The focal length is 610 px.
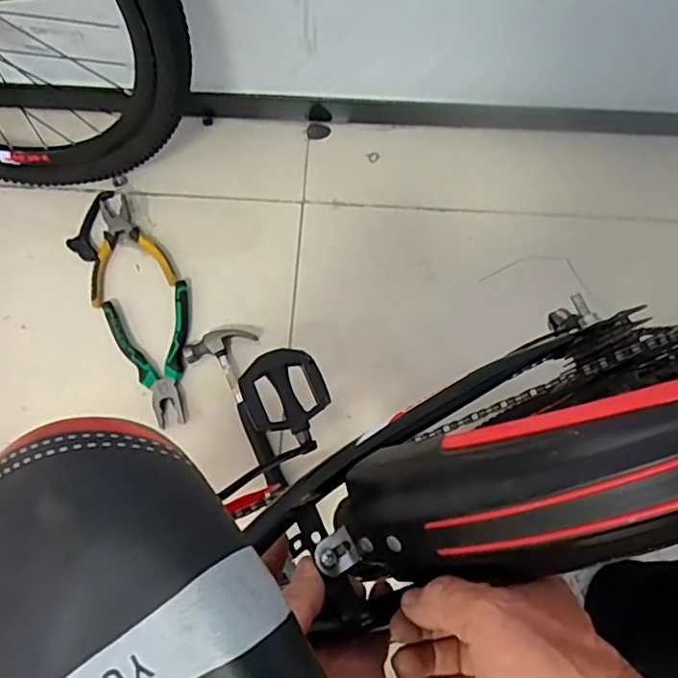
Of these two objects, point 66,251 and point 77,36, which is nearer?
point 77,36

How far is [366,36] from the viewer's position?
0.73 meters

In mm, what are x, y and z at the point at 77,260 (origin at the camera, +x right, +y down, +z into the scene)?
(-355, -106, 822)

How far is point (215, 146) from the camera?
2.814ft

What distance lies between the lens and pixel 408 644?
0.33 metres

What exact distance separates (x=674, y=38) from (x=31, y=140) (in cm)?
75.9

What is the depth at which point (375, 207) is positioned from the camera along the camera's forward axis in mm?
828

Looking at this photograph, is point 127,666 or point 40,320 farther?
point 40,320

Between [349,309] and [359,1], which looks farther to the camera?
[349,309]

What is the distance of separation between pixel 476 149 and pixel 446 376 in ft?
1.01

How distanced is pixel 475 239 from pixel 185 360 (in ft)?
1.34

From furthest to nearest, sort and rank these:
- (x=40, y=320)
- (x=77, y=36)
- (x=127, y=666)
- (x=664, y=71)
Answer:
(x=40, y=320) > (x=77, y=36) > (x=664, y=71) > (x=127, y=666)

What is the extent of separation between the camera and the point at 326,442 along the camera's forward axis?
789 millimetres

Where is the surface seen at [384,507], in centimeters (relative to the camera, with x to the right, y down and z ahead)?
(2.5, 9.3, 33.4)

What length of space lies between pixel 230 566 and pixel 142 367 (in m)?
0.66

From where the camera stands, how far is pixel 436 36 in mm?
704

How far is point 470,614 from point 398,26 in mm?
654

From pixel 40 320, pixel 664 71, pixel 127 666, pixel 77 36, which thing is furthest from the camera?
pixel 40 320

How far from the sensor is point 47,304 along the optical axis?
2.692 ft

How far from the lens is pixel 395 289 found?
80.9 cm

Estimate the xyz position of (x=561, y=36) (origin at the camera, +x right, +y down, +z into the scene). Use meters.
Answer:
(0.238, -0.324, 0.649)

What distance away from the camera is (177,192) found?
0.84 m

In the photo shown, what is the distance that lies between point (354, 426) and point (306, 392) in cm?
11.3
